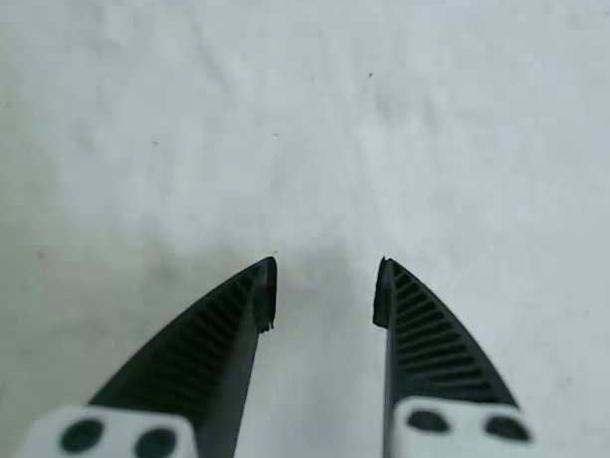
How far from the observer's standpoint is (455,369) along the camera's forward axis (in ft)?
0.302

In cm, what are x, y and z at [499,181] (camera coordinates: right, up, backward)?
(7.3, 1.8, -16.7)

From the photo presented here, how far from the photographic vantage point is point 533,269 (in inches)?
6.65

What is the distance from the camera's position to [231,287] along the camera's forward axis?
0.388 ft

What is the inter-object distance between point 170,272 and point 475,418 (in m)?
0.104

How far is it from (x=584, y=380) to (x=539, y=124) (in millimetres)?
99

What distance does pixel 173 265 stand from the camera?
0.149 m

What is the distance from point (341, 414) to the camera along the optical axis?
0.510 feet

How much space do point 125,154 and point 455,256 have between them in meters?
0.120

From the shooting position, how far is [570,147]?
0.567ft

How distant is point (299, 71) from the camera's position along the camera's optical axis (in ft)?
0.515

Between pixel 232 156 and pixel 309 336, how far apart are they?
0.220ft

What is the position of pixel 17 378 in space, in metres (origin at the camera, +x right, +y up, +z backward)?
(-0.088, -0.046, -0.139)

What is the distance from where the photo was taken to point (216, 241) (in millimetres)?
150

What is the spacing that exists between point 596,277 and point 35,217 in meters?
0.201

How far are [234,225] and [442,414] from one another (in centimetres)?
9.3

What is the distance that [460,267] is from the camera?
16.5cm

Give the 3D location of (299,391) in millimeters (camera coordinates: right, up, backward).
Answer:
(-2, -56, -154)

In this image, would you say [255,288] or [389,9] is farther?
[389,9]
